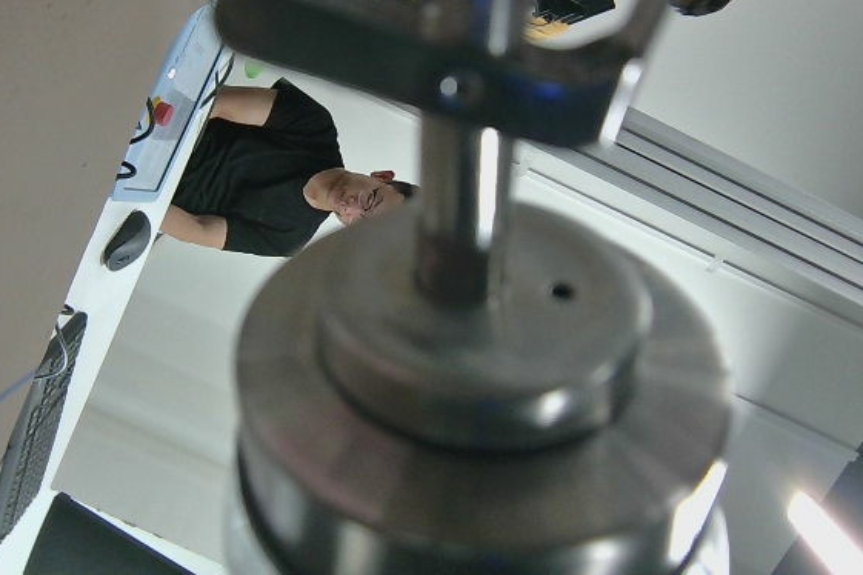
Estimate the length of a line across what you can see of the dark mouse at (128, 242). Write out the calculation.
Real size ~ 9.5 cm
Endpoints: (108, 268), (147, 219)
Apparent size = sqrt((147 - 108)**2 + (268 - 219)**2) = 63 px
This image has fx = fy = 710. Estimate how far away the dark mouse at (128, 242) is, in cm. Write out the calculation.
Distance = focal length * real size / apparent size = 710 * 9.5 / 63 = 107.1 cm
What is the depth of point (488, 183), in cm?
11.5
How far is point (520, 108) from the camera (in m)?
0.110
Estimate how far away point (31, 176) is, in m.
0.454
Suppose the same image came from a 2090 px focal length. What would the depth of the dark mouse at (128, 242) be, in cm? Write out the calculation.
Distance = focal length * real size / apparent size = 2090 * 9.5 / 63 = 315.2 cm
